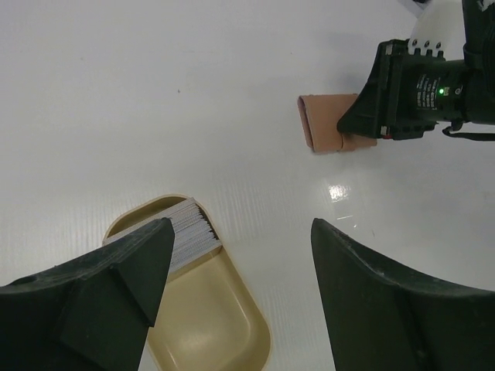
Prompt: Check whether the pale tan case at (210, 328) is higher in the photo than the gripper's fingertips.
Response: no

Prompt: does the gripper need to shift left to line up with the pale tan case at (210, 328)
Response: yes

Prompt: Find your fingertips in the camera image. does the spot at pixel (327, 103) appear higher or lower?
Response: higher

